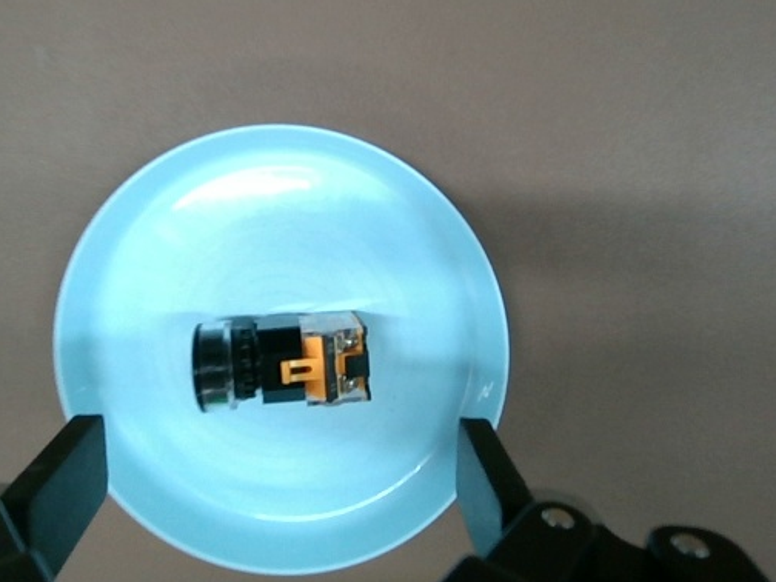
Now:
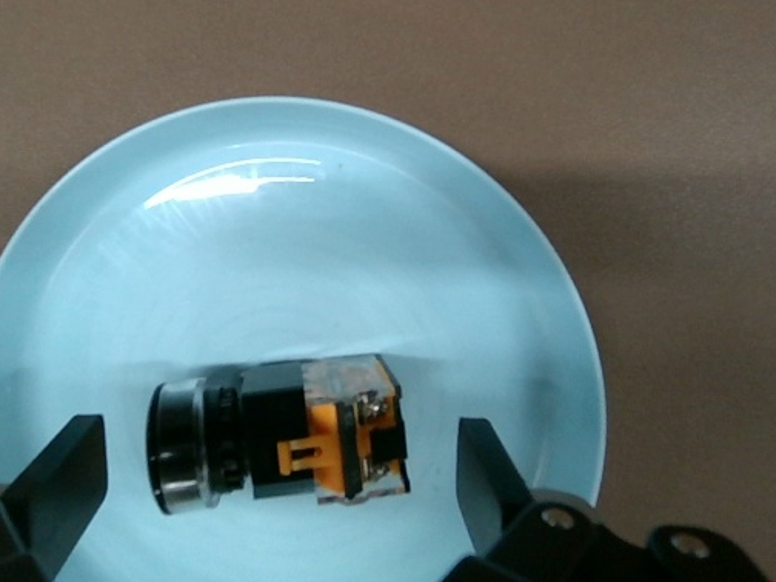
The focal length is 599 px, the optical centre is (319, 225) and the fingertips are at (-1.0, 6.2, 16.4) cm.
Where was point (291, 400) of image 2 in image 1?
[291, 334]
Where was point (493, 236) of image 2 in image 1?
[439, 231]
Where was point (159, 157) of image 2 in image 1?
[201, 164]
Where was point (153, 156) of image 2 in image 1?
[197, 163]
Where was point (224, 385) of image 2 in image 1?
[243, 327]
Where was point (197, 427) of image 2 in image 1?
[226, 352]
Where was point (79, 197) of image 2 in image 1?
[143, 191]
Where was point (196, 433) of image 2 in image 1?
[225, 356]
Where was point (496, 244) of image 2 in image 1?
[441, 237]
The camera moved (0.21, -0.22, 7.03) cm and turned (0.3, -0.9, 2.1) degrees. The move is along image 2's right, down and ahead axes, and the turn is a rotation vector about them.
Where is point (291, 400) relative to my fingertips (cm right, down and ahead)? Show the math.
Match in image 1: (291, 334)
Lens distortion: small
With the camera's turn undone = (291, 334) rotated by (-0.3, 0.9, -2.1) degrees = (304, 338)
Parallax in y = 338 - 400 = -62 px
Pixels from centre = 338 - 225 = 113 px
Depth = (focal length * move down - pixels from centre * move ahead) / parallax = (599 * (-0.22) - 113 * 7.03) / (-62) = (-131.78 - 794.39) / (-62) = -926.17 / (-62) = 14.9 cm
Right of the camera = (x - centre x) * depth / focal length = (291 - 319) * 14.9 / 599 = -0.7 cm
Down from the camera = (y - centre y) * depth / focal length = (400 - 225) * 14.9 / 599 = 4.4 cm
Offset = (right, down, depth) - fingertips = (-0.7, 4.4, 14.9) - (-1.0, 6.2, 16.4) = (0.3, -1.8, -1.5) cm
Would closing now pinch that exact spot? no
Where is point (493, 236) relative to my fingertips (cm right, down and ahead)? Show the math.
Match in image 1: (439, 231)
Lens distortion: small
With the camera's turn undone = (439, 231) rotated by (-0.3, 0.9, -2.1) degrees = (449, 230)
Parallax in x = 449 - 493 = -44 px
Pixels from centre = 449 - 319 = 130 px
Depth = (focal length * move right - pixels from centre * move ahead) / parallax = (599 * 0.21 - 130 * 7.03) / (-44) = (125.79 - 913.9) / (-44) = -788.11 / (-44) = 17.9 cm
Right of the camera = (x - centre x) * depth / focal length = (493 - 319) * 17.9 / 599 = 5.2 cm
Down from the camera = (y - centre y) * depth / focal length = (236 - 225) * 17.9 / 599 = 0.3 cm
Offset = (right, down, depth) - fingertips = (5.2, 0.3, 17.9) - (-1.0, 6.2, 16.4) = (6.2, -5.9, 1.5) cm
Would closing now pinch that exact spot? no
